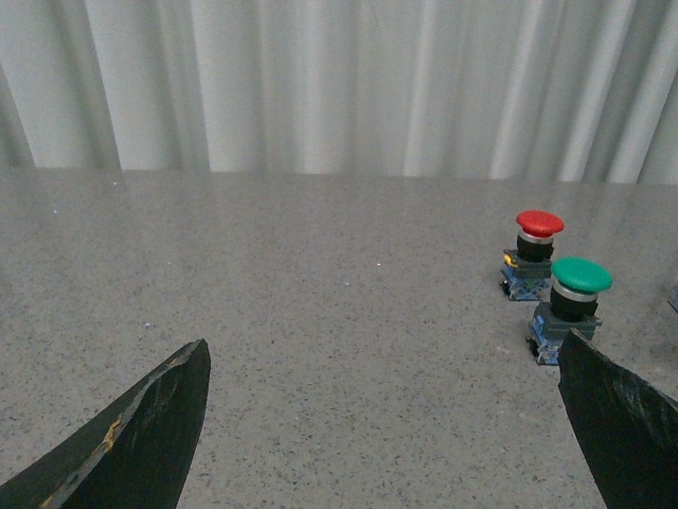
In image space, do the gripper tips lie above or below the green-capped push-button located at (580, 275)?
In the picture, the gripper tips are below the green-capped push-button located at (580, 275).
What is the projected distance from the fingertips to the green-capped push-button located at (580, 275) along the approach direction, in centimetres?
Measured along the approach axis, the fingertips are short of the green-capped push-button located at (580, 275) by 16.2 centimetres.
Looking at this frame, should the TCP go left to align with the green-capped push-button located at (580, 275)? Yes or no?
no
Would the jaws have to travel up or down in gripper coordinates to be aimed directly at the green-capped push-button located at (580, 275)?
For pointing at the green-capped push-button located at (580, 275), the required vertical shift in the gripper's own frame is down.
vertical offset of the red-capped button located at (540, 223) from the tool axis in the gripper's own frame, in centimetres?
The TCP, moving up or down in the gripper's frame to center on the red-capped button located at (540, 223), needs to go 8.0 centimetres down.
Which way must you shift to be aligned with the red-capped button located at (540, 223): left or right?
Horizontally, the red-capped button located at (540, 223) is offset from the gripper to the right.
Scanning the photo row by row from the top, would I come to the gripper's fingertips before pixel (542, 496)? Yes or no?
Yes.
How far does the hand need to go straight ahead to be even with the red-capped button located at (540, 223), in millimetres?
Ignoring sideways offset, the red-capped button located at (540, 223) is ahead of the fingertips along the approach axis by 244 millimetres.
